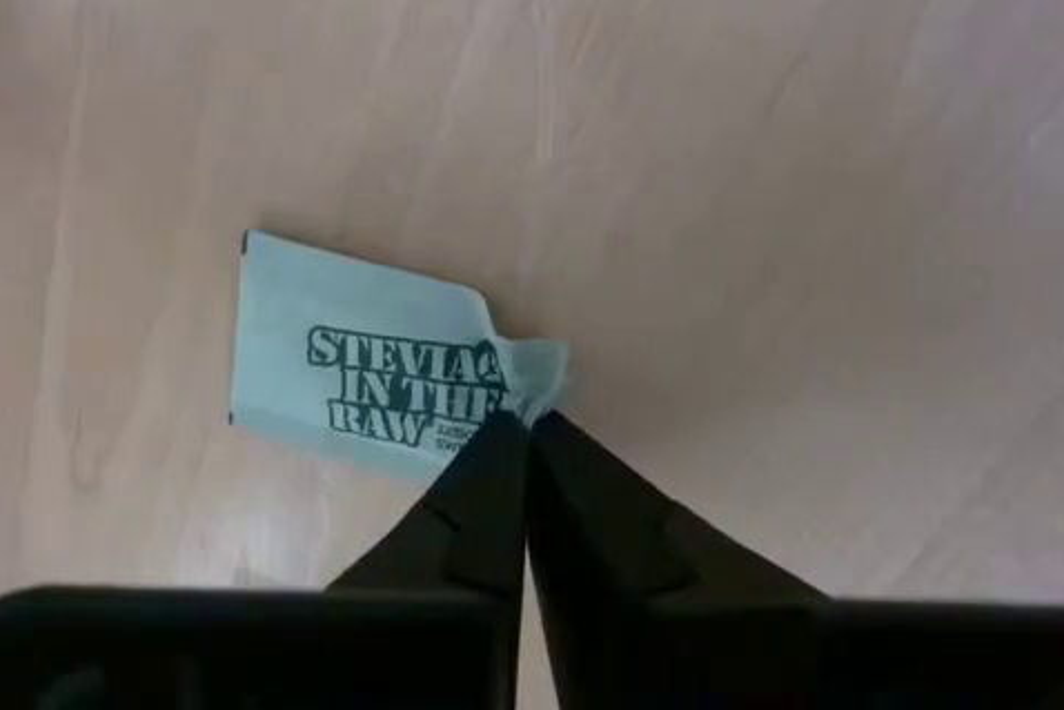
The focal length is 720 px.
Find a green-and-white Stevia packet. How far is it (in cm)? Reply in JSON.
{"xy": [377, 368], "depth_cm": 11.3}
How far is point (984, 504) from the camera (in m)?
0.099
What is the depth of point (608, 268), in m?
0.101
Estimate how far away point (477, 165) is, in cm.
10.1
